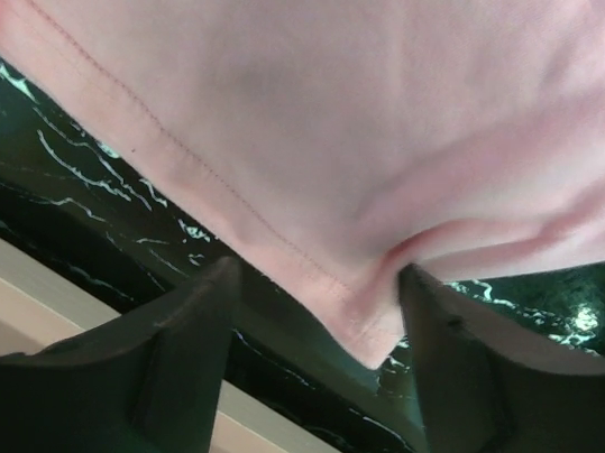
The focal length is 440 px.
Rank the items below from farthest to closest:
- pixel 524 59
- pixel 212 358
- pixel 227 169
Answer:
pixel 227 169 → pixel 212 358 → pixel 524 59

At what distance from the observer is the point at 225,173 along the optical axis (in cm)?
14.7

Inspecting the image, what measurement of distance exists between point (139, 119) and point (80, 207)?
0.227 ft

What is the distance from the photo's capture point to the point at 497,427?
2.63 inches

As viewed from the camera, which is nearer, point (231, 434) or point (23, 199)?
point (23, 199)

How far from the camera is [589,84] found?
0.296 ft

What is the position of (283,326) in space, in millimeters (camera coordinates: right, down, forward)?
(-9, 46, 202)

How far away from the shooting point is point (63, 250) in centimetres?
22.3

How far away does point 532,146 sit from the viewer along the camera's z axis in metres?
0.102

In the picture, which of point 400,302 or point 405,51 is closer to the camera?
point 405,51

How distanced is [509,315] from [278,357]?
11.8cm

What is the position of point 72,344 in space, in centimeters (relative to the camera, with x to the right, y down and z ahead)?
(-4.0, 2.1, 7.8)

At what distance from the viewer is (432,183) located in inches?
4.69

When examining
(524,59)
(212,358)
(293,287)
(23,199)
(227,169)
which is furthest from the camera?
(23,199)

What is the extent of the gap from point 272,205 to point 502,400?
9.8 centimetres

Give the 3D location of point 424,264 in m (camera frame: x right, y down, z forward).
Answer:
(0.039, 0.012, 0.137)

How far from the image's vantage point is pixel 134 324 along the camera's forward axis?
0.090 metres

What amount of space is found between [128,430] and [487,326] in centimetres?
6.8

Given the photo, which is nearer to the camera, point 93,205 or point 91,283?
point 93,205

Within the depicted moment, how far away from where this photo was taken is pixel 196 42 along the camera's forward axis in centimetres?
11.7

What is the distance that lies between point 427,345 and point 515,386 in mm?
51

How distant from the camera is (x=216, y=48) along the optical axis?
117mm

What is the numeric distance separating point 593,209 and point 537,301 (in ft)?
0.137
